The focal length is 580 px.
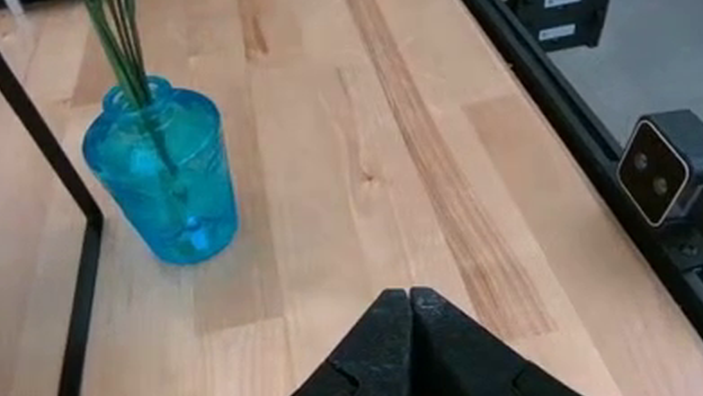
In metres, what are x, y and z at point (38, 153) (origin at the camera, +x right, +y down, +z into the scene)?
(-0.229, -0.032, 0.418)

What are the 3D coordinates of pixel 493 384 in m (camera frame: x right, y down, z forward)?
(0.016, 0.022, 0.067)

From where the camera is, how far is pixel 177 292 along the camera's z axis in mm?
320

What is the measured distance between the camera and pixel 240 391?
276 millimetres

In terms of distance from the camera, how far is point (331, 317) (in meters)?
0.300

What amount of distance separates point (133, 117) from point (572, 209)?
0.244 m

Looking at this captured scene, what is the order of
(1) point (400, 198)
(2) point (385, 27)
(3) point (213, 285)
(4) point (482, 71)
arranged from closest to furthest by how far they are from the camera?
(3) point (213, 285) < (1) point (400, 198) < (4) point (482, 71) < (2) point (385, 27)

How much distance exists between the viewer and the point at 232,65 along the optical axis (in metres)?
0.476

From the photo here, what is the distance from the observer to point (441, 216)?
34.2cm

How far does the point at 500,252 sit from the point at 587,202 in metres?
0.065

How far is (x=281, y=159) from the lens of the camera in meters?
0.390

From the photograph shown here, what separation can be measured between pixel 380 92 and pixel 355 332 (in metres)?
0.363

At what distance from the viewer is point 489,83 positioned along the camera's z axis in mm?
429

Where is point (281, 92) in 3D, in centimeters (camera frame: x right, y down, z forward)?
(-5.4, -8.0, 44.4)

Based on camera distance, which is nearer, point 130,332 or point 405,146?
point 130,332

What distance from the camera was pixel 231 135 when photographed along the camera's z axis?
0.412m

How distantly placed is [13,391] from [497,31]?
1.360 ft

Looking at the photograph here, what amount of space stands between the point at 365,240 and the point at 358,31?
0.230 metres

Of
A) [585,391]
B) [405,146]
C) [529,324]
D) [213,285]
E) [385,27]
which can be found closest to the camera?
[585,391]

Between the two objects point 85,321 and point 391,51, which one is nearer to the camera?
point 85,321

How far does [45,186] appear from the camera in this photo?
1.286 ft

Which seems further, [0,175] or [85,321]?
[0,175]

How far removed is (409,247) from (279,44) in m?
0.245
